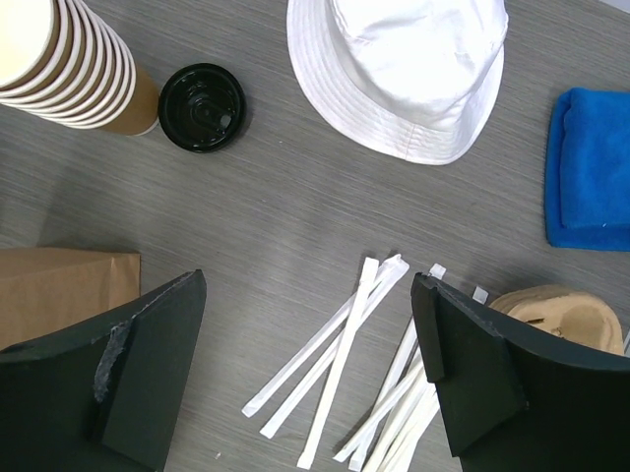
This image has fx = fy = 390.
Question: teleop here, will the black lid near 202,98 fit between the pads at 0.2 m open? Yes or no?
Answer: yes

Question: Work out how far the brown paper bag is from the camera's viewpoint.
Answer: ~0.266 m

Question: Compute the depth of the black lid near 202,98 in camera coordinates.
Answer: ~0.400 m

